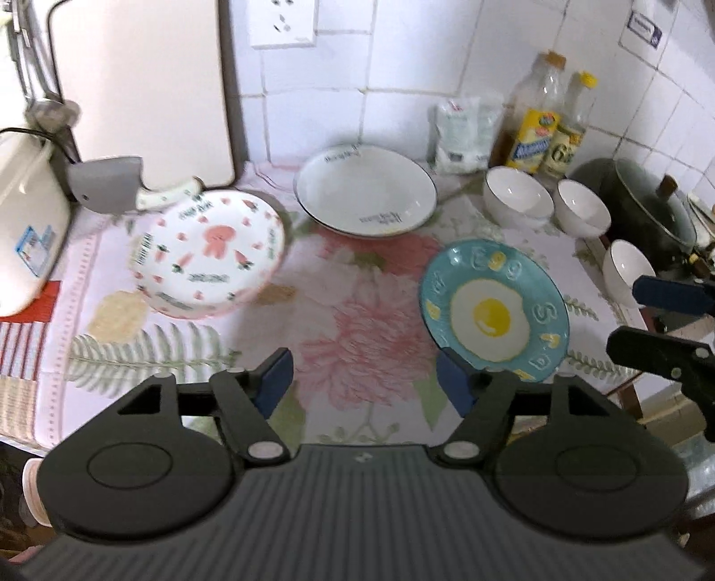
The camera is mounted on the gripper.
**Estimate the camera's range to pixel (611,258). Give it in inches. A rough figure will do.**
16 inches

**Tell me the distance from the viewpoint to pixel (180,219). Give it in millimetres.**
406 millimetres

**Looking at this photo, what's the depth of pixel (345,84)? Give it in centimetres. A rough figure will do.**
43 centimetres

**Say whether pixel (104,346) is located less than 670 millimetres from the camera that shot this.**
Yes

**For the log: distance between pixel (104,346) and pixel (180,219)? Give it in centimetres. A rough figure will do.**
20 centimetres

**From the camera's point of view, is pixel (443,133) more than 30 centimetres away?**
Yes

